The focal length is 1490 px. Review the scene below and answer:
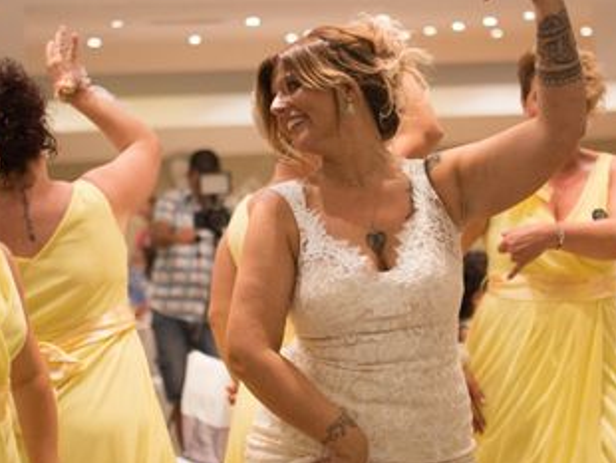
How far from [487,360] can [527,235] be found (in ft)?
1.34

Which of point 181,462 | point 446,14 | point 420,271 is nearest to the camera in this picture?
point 420,271

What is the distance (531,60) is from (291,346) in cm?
163

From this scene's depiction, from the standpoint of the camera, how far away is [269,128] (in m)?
2.69

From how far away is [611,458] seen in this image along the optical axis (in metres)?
3.58

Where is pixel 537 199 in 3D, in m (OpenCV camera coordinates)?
(0.59, -0.08, 3.83)

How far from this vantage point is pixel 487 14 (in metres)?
9.23

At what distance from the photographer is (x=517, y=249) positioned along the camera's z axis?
344cm

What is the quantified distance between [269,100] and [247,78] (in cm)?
811

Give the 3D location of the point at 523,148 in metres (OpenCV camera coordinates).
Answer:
(0.35, -0.14, 2.41)

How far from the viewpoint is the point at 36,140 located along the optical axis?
3427 mm

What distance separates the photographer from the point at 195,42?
990 cm

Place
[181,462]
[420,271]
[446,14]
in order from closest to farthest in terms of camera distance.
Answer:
[420,271] → [181,462] → [446,14]

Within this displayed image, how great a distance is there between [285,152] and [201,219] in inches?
230

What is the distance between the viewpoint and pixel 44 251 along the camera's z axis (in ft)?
11.1

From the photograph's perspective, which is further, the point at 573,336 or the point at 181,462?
the point at 181,462

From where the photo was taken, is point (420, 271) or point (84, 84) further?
point (84, 84)

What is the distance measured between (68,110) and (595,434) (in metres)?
7.65

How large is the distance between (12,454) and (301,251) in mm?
580

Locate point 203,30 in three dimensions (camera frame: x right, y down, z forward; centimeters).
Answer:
(-64, -124, 922)

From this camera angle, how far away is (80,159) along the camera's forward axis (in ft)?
37.2

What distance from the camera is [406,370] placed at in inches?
96.9

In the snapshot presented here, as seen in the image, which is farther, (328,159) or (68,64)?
(68,64)
